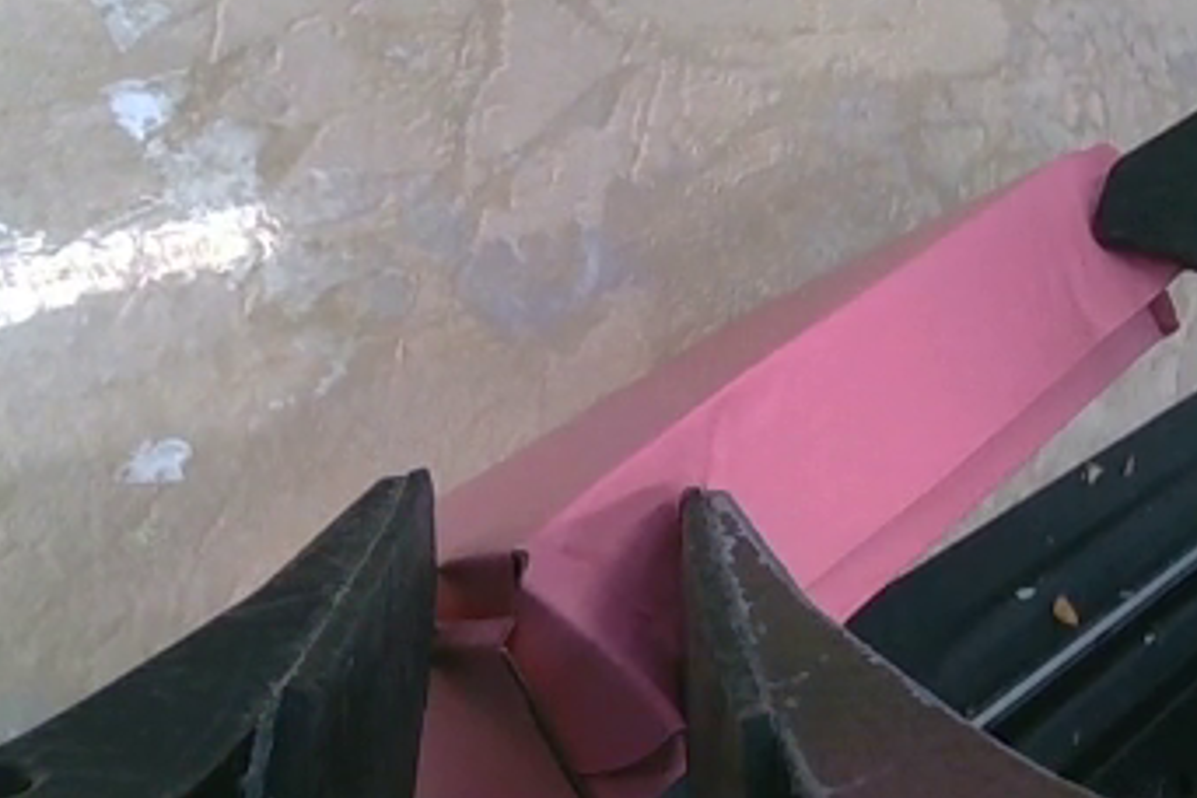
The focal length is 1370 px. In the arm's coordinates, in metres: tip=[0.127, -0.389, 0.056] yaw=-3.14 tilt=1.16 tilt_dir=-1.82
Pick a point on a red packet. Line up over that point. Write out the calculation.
Red packet: at (873, 400)
Spot straight below the gripper: (552, 530)
Offset right in the picture ≈ 0.039 m
Offset up in the picture ≈ 0.017 m
Picture right, in the arm's axes = (cos(yaw), sin(yaw)) = (cos(-3.14), sin(-3.14)) = (-1.000, -0.002)
Picture up, in the arm's axes = (-sin(yaw), cos(yaw)) = (0.002, -1.000)
Move = offset right × picture right + offset up × picture up = 0.039 × (-1.000, -0.002) + 0.017 × (0.002, -1.000) = (-0.039, -0.017) m
Goal = tip + move = (0.127, -0.389) + (-0.039, -0.017) = (0.088, -0.406) m
Distance to move = √((-0.039)² + (-0.017)²) = 0.043 m
Lined up to begin with (within 0.02 m)? 0.043 ≥ 0.02, so no
